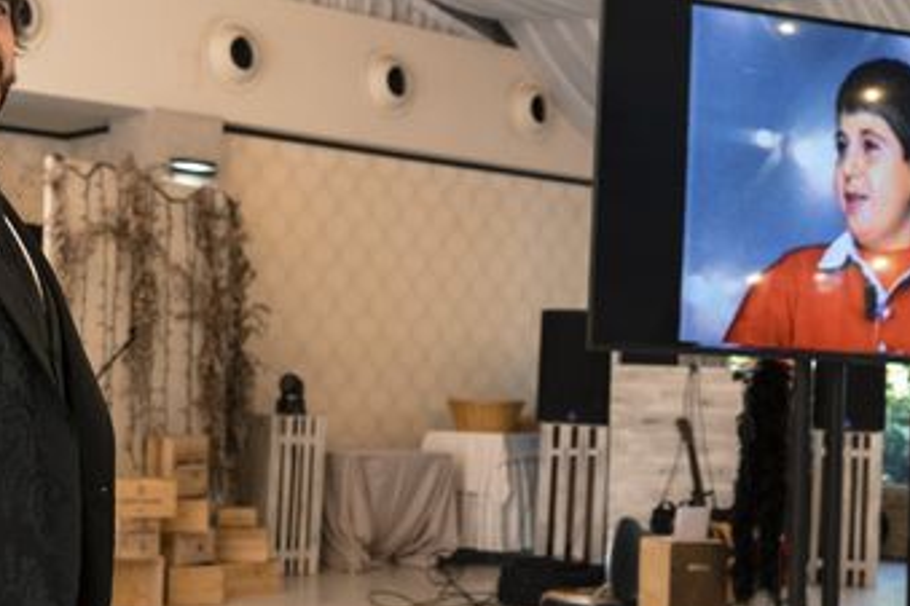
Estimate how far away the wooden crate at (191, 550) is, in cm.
836.7
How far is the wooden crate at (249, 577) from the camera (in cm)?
874.2
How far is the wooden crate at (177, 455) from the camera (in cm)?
847.7
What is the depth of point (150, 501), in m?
7.97
